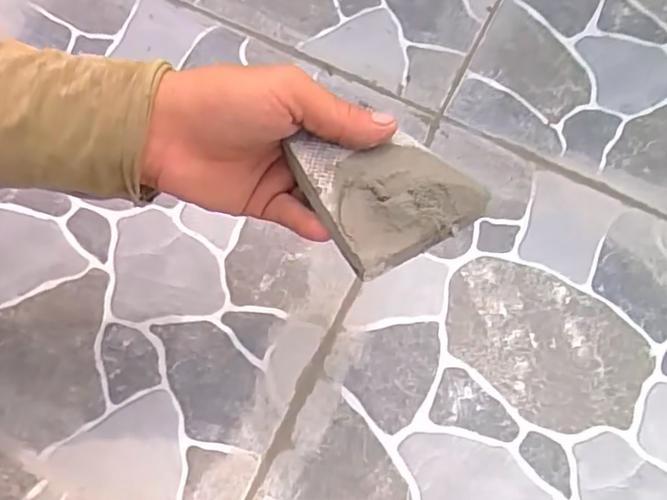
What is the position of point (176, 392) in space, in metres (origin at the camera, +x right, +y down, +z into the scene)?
(-0.123, 0.112, 0.476)

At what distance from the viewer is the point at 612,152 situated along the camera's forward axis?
1.853ft

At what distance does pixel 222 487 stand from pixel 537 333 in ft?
0.917

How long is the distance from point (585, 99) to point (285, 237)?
32.6cm

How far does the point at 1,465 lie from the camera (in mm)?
452

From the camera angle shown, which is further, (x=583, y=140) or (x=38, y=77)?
(x=583, y=140)

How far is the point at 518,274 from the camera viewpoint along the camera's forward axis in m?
0.518

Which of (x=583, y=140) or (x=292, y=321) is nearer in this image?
(x=292, y=321)

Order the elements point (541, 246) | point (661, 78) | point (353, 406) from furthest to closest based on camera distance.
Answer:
point (661, 78)
point (541, 246)
point (353, 406)

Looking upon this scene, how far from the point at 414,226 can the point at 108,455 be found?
30.9cm

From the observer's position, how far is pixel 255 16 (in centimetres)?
58.4

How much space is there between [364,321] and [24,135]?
11.51 inches

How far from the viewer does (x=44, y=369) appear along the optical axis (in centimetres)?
47.5

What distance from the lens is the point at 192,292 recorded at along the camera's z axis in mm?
500

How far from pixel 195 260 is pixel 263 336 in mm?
88

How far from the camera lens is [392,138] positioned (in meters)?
0.341

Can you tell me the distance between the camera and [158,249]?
1.670 feet

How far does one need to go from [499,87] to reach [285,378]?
342mm

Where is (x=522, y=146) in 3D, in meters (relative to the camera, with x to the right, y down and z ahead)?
(0.175, -0.096, 0.562)

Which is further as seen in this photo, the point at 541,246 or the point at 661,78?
the point at 661,78

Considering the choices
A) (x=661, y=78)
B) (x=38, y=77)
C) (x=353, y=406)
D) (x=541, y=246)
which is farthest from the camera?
(x=661, y=78)

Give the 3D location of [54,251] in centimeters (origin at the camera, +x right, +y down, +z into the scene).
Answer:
(-23.2, 0.2, 50.4)

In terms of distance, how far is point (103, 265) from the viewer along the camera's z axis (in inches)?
19.82
